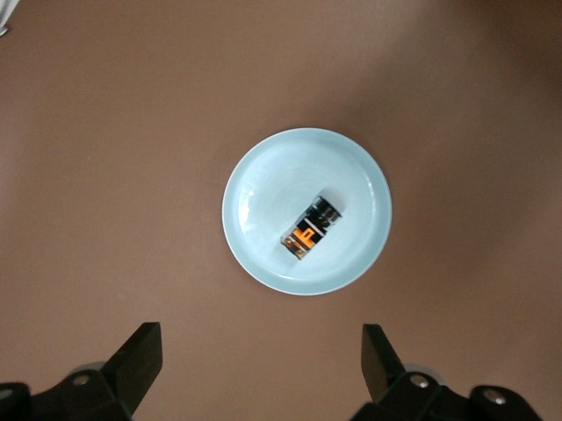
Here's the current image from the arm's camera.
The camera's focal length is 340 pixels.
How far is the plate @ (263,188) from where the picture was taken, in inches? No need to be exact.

15 inches

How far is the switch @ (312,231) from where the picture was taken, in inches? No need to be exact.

14 inches

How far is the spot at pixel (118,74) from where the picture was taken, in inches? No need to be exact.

15 inches

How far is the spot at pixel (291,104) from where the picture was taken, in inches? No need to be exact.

15 inches

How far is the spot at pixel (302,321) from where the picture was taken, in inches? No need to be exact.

16 inches

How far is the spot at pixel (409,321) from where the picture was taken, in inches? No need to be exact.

16 inches

